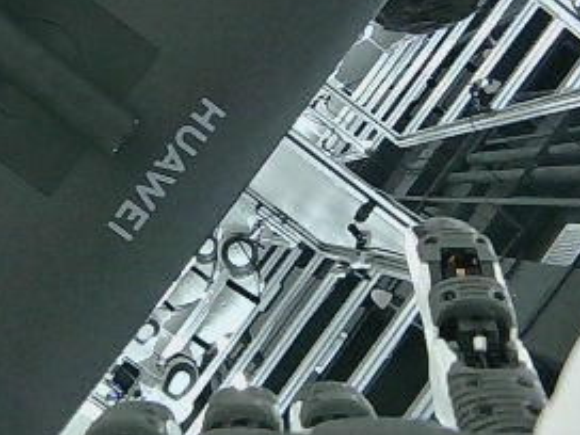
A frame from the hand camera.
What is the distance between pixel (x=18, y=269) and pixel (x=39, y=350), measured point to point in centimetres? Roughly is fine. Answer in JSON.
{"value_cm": 5}

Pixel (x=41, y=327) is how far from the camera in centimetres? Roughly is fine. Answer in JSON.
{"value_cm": 63}

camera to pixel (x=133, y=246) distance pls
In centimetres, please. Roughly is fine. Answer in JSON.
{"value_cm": 64}

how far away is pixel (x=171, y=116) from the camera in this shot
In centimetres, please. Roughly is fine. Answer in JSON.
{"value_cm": 64}

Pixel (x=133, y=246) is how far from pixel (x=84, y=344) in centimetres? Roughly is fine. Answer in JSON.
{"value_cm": 7}

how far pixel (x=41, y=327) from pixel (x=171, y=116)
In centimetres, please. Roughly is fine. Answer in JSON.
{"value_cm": 16}

